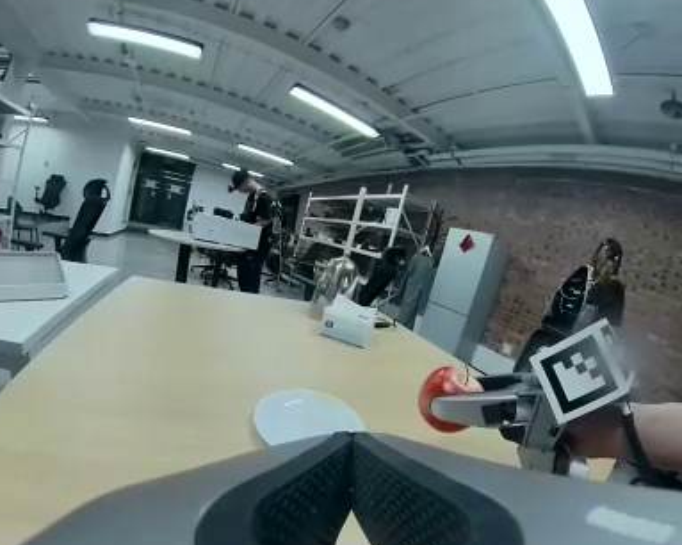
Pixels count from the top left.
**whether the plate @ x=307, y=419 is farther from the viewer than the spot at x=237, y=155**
no

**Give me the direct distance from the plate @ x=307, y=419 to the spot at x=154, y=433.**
19.7 cm

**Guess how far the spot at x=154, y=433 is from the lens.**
23.2 cm

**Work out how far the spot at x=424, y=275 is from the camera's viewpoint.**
299.6 cm

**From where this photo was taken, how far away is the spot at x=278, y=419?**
31.8 cm

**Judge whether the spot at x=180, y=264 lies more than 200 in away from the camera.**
no

